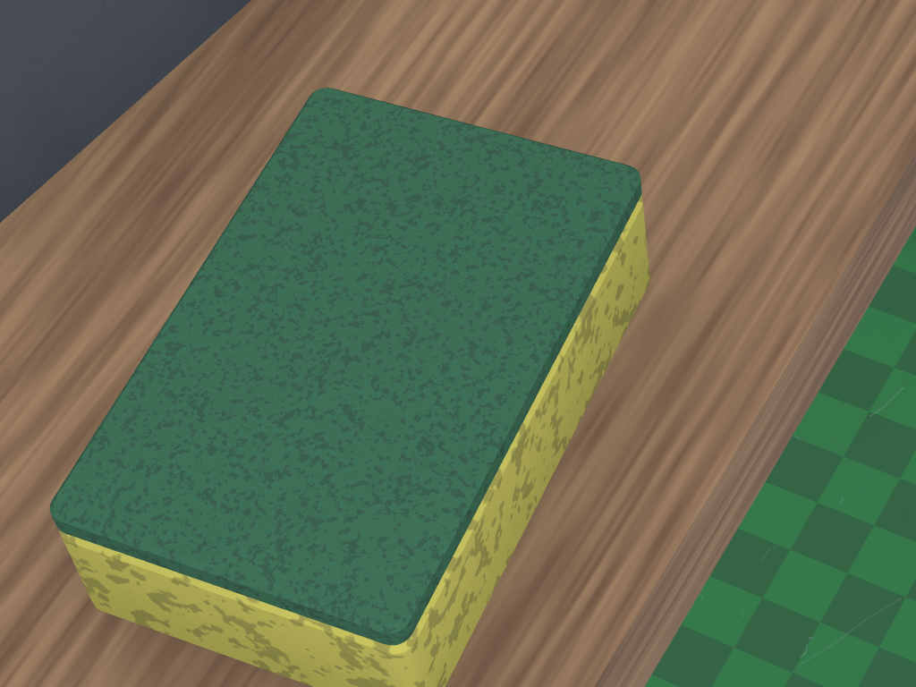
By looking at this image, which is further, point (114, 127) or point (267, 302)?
point (114, 127)

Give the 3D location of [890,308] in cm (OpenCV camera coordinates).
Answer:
(28.6, -2.3, 159.6)

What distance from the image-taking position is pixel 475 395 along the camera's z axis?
17.04 inches

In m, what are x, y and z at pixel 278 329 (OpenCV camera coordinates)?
(-0.033, -0.003, 0.447)

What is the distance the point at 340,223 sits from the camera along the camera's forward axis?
461mm

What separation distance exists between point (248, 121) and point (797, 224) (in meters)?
0.12

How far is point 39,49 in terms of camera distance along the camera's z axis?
502mm

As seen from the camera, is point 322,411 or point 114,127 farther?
point 114,127

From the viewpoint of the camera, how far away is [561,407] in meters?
0.45

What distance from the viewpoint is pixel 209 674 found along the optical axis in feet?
1.46

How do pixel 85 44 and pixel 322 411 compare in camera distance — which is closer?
pixel 322 411

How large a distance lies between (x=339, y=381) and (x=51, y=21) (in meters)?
0.12

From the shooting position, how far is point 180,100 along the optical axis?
1.752 feet

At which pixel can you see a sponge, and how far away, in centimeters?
[360, 395], 43.6 centimeters

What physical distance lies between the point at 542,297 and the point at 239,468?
0.211ft

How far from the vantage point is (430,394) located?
43.4cm

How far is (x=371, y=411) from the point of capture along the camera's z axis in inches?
17.07

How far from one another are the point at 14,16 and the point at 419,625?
0.16 m
